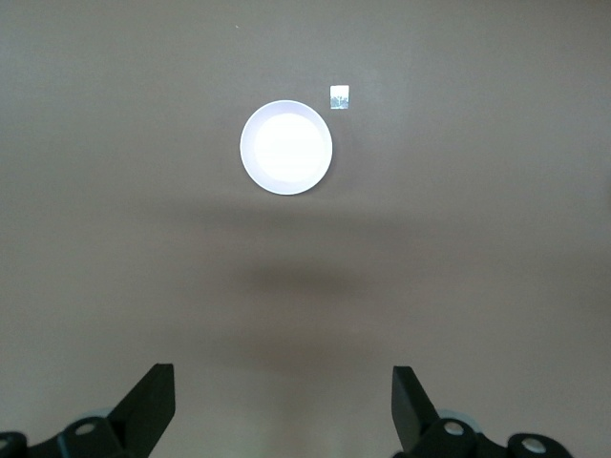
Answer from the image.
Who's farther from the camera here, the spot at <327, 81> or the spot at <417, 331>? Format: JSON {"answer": "spot at <417, 331>"}
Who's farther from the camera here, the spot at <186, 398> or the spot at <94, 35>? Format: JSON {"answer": "spot at <186, 398>"}
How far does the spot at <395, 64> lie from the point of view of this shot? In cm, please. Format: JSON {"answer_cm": 48.3}
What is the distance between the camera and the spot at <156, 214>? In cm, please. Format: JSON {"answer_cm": 54.7}
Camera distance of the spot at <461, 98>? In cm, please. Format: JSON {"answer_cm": 49.1}
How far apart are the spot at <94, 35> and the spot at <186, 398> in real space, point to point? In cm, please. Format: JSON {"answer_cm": 56.7}
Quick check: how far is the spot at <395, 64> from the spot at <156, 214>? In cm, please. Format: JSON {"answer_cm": 39.7}
